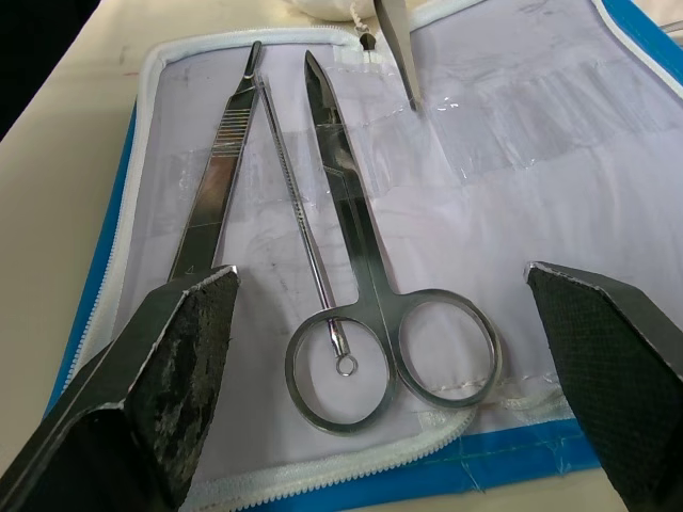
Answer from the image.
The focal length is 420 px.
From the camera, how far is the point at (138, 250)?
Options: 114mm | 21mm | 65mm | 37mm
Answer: 114mm
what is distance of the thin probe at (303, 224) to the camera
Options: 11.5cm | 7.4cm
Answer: 11.5cm
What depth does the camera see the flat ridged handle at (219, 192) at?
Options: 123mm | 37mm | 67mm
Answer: 123mm
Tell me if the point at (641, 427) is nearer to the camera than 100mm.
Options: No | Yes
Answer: Yes
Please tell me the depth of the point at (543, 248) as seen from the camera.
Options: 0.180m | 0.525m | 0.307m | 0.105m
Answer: 0.105m
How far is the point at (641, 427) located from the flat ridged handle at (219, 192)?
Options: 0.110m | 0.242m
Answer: 0.110m
